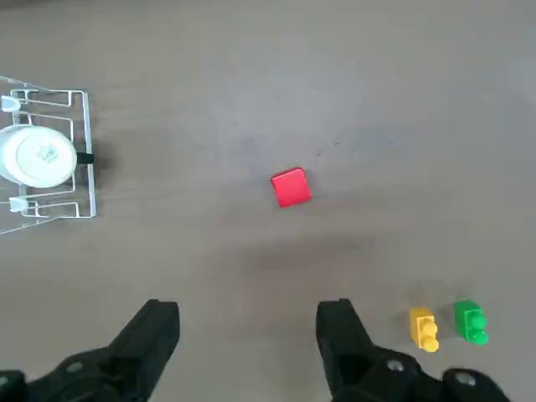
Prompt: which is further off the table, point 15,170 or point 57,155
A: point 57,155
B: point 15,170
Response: B

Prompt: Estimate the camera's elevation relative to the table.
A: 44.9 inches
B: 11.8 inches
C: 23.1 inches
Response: C

